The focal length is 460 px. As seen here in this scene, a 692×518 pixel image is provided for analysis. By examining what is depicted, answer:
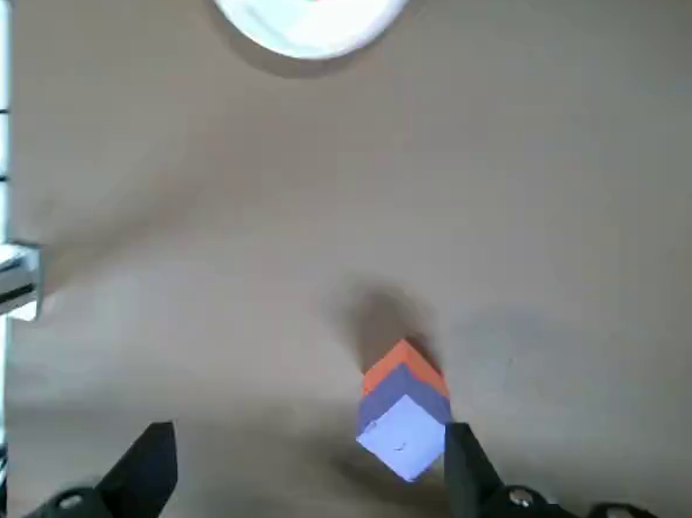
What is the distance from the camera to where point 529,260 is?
1.473ft

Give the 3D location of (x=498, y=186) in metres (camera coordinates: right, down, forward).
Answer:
(0.145, -0.069, 0.435)

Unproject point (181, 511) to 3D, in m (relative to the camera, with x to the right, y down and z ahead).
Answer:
(-0.199, 0.307, 0.539)

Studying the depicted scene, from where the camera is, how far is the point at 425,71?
41.7cm

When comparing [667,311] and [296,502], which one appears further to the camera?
[296,502]

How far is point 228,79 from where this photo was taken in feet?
1.408

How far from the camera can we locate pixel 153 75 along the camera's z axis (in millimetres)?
433

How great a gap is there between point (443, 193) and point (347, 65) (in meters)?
0.149

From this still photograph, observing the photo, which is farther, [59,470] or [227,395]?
[59,470]

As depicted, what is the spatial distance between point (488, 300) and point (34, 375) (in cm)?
51.5

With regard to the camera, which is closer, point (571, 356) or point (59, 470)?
point (571, 356)

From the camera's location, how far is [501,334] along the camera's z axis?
1.533ft

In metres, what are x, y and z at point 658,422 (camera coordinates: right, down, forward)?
(0.328, 0.172, 0.477)

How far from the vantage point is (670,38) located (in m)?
0.399

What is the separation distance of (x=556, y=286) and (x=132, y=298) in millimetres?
441

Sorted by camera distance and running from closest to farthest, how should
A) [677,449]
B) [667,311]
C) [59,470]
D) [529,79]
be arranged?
[529,79] < [667,311] < [677,449] < [59,470]

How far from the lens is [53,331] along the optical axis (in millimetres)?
500

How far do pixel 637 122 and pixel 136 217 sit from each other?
489 mm

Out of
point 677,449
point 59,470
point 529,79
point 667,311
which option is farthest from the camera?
point 59,470

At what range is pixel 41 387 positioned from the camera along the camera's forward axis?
0.516 metres

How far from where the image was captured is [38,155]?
458mm

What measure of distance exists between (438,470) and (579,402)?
0.169m

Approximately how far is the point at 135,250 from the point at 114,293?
2.18 inches
